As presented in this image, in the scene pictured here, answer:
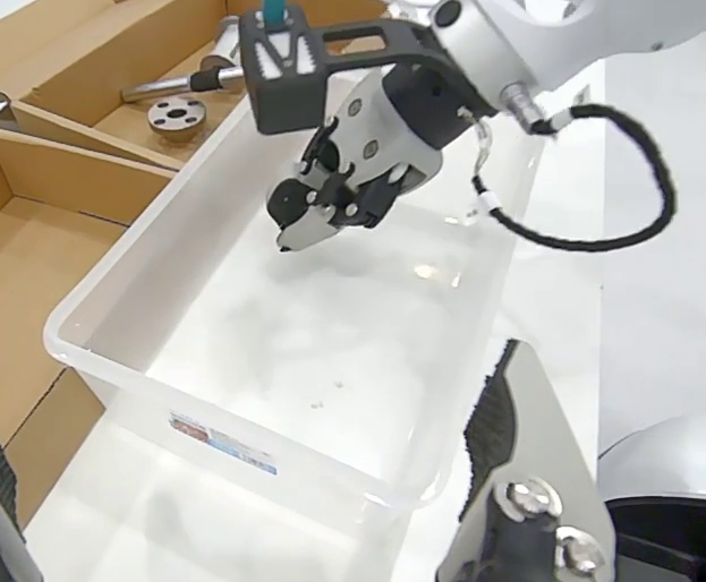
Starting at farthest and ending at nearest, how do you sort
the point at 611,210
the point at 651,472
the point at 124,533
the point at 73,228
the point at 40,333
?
1. the point at 611,210
2. the point at 651,472
3. the point at 73,228
4. the point at 40,333
5. the point at 124,533

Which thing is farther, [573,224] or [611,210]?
[611,210]

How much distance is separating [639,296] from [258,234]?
1.061 metres

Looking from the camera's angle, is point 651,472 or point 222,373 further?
point 651,472

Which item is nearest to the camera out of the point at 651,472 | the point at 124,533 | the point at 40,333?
the point at 124,533

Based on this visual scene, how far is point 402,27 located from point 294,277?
0.185 metres

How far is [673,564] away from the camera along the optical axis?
2.266ft

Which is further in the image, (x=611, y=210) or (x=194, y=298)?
(x=611, y=210)

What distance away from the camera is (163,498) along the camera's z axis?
288 mm

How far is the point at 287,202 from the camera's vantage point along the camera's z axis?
367 mm

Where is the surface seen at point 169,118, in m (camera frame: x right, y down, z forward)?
(-0.170, -0.165, 0.495)

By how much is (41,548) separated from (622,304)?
1.226m

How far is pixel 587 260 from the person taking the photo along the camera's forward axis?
0.439 metres

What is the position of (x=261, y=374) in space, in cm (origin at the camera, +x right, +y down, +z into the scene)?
(-5.9, 5.4, 34.9)

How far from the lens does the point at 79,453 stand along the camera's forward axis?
299mm

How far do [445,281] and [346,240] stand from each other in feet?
0.266

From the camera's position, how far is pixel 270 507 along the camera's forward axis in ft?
0.960

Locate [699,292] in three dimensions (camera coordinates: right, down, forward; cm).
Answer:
(71.0, 0.5, 127.8)

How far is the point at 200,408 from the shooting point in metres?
0.239

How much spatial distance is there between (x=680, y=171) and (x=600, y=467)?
1.079 m

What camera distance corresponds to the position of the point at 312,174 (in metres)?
0.367

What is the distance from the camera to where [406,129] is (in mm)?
321

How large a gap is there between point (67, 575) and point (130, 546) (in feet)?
0.120
